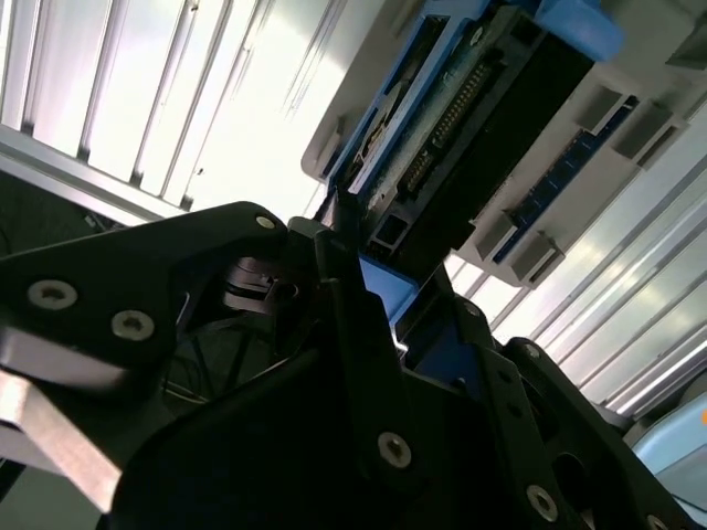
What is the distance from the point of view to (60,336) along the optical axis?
0.062 metres

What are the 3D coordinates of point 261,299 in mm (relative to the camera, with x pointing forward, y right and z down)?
(109, -22, 9)

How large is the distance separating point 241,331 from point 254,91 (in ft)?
3.841

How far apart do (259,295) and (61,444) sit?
0.170 feet

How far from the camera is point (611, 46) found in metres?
0.095

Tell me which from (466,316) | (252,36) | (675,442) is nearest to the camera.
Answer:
(466,316)

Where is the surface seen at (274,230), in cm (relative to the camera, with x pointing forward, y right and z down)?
(10.9, -1.9, -0.8)

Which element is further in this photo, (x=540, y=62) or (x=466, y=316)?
(x=466, y=316)

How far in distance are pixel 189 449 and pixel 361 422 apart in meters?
0.026

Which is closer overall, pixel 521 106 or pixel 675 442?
pixel 521 106

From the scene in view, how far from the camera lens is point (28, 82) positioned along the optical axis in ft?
0.971

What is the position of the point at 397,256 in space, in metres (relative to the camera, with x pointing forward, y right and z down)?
(0.128, 0.013, -0.001)

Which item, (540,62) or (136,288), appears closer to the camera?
(136,288)

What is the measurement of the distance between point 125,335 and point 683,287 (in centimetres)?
43.6

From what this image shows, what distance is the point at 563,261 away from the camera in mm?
357

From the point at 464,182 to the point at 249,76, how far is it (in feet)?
0.740

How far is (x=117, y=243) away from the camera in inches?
3.27

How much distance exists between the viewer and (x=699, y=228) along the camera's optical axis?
1.114ft

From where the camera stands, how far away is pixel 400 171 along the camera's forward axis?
0.424ft

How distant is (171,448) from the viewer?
0.060 m

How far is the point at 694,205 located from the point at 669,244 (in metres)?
0.034

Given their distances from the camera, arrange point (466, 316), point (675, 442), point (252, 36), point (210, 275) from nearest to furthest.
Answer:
point (210, 275), point (466, 316), point (252, 36), point (675, 442)

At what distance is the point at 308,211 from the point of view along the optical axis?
0.340 metres
